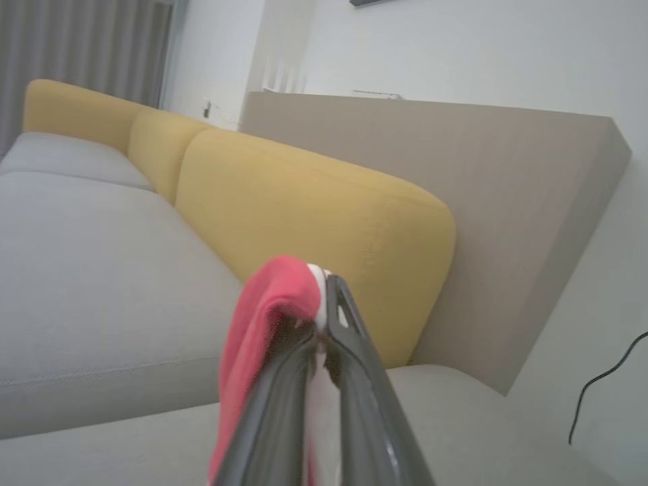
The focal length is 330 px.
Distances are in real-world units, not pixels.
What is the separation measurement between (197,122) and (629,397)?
1847 mm

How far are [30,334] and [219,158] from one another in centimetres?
79.0

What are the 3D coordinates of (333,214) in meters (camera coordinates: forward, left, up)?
(0.638, -0.017, 0.055)

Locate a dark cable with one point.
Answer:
(629, 350)

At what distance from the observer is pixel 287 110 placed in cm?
139.0

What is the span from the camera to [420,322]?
0.738 meters

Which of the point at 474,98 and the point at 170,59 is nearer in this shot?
the point at 474,98

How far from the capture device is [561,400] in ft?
2.620

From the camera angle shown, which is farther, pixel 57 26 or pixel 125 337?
pixel 57 26

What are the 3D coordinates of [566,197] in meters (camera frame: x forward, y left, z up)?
(0.619, -0.454, 0.085)

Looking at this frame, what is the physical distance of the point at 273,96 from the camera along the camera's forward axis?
1.498 meters

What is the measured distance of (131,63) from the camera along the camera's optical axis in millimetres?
2881

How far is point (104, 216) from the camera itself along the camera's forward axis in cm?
86.2

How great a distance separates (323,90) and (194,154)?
28.66 inches

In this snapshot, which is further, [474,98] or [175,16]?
[175,16]

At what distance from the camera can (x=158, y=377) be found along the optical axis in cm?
45.6

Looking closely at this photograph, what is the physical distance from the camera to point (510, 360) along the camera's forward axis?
28.65 inches

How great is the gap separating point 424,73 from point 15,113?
3.150 metres
